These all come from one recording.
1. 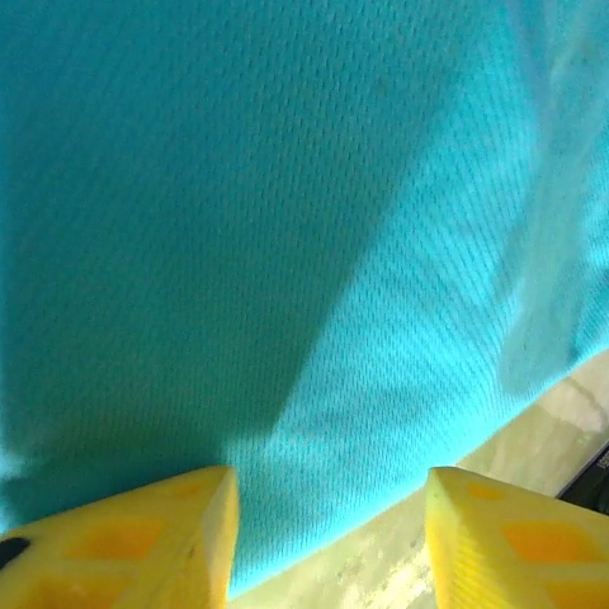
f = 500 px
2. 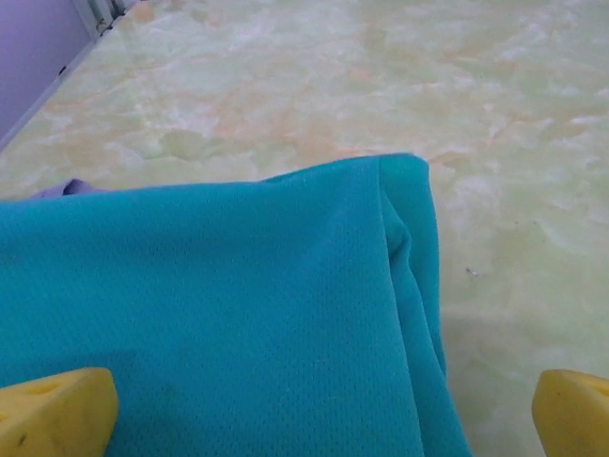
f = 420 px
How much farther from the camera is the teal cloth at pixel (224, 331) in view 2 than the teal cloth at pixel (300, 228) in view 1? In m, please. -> 0.026 m
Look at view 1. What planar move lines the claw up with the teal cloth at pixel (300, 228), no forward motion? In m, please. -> Left 0.005 m, up 0.042 m
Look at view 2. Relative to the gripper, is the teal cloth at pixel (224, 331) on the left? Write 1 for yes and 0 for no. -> 1
